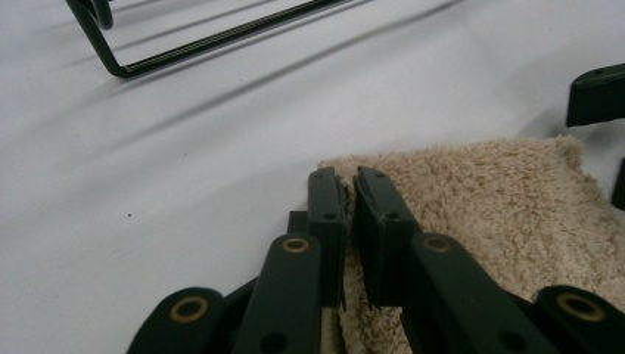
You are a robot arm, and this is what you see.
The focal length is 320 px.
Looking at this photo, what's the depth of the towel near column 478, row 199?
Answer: 11.0 centimeters
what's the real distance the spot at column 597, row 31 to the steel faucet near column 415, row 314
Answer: steel faucet not found
